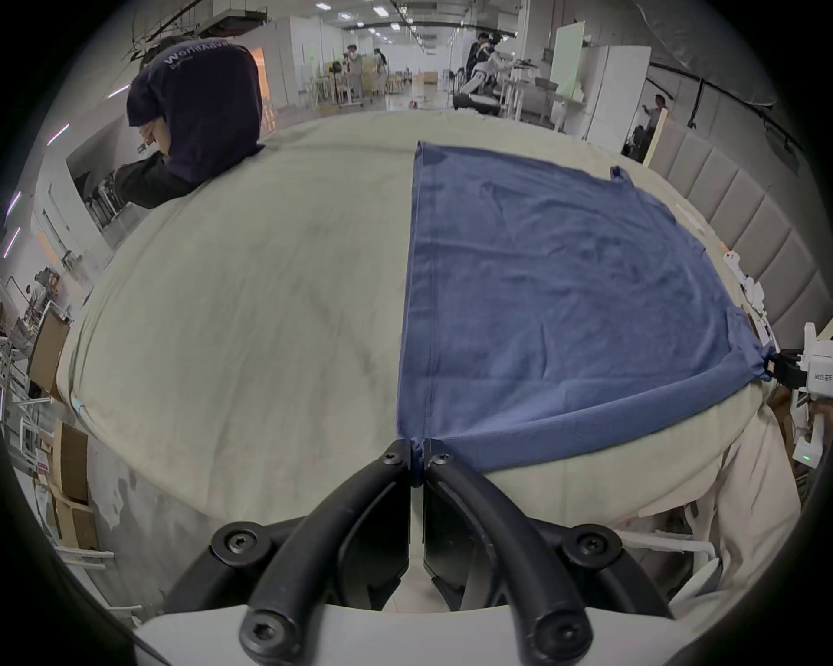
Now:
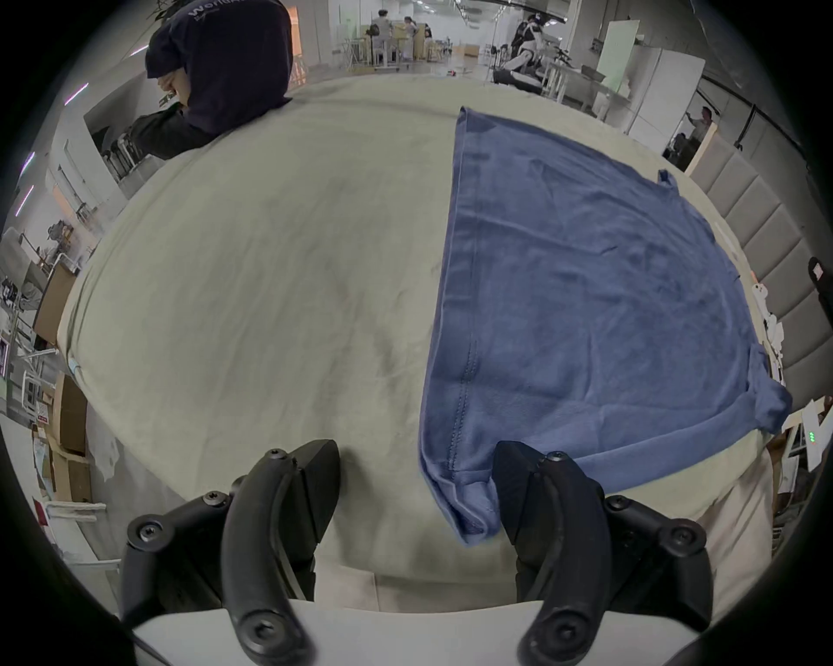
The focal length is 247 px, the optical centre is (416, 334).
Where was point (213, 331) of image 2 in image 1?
[217, 359]
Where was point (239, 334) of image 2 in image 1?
[241, 359]
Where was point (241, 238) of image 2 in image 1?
[234, 279]
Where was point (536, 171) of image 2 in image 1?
[487, 193]
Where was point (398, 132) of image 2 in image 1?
[363, 172]
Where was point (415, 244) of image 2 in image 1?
[382, 271]
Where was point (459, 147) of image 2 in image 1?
[416, 181]
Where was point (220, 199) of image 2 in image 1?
[210, 245]
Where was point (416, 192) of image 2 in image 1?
[381, 227]
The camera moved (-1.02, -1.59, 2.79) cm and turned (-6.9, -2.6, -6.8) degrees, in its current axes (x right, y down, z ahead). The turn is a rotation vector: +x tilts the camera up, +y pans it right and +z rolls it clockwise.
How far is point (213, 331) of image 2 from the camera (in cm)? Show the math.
Match in image 1: (217, 359)
Lens distortion: too large to triangulate
Depth ≈ 13.2 cm
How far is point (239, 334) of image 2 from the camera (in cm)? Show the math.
Match in image 1: (241, 359)
Lens distortion: too large to triangulate
Depth ≈ 13.2 cm
